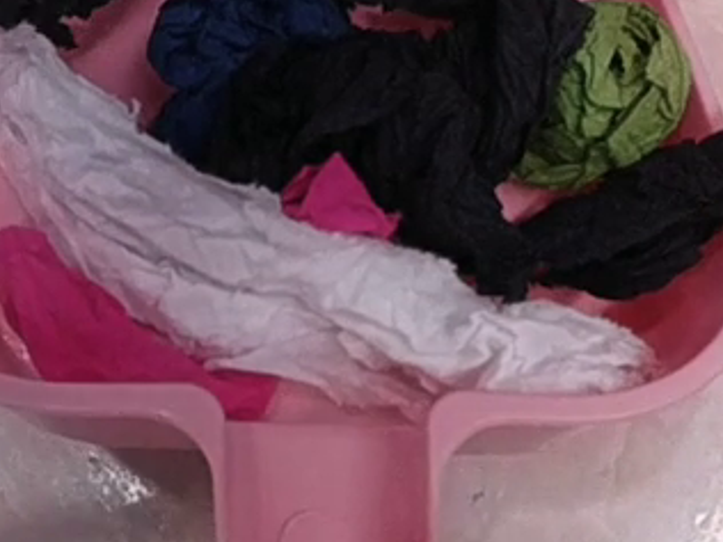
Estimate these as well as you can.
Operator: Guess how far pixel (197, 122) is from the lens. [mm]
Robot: 126 mm
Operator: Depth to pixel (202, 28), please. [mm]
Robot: 126 mm
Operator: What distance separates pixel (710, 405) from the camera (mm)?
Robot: 163 mm
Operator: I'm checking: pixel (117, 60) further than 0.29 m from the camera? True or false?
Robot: false
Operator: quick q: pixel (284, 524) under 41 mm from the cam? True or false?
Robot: false
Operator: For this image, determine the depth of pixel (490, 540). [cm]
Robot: 15.1 cm
